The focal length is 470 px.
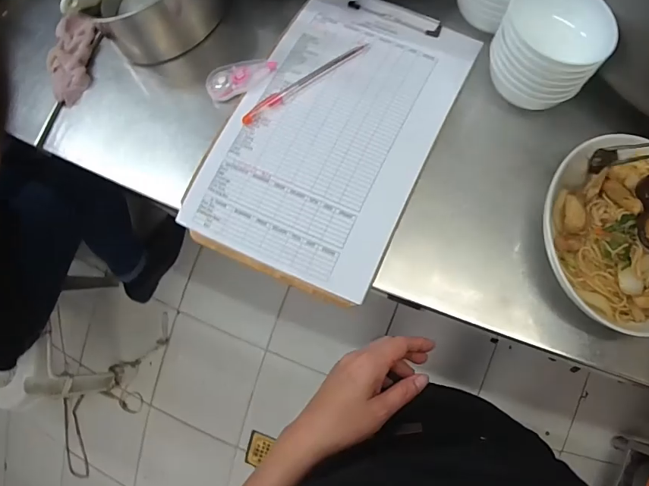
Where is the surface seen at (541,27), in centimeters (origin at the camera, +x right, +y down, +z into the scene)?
(18.8, -21.1, 37.4)

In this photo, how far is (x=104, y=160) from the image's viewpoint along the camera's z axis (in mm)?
506

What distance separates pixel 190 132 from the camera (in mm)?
492

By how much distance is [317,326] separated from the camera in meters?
1.26

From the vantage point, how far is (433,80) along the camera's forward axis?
1.585 ft

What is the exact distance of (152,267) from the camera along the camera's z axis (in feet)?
4.13

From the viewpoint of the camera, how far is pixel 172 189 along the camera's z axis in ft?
1.59

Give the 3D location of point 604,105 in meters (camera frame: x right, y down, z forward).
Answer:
(0.346, -0.187, 0.504)

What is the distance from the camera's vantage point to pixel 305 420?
35.1cm

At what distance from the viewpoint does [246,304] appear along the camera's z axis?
1.28 meters

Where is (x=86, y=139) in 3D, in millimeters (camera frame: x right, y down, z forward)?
(-310, -128, 523)

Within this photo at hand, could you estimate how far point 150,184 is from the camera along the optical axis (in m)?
0.49
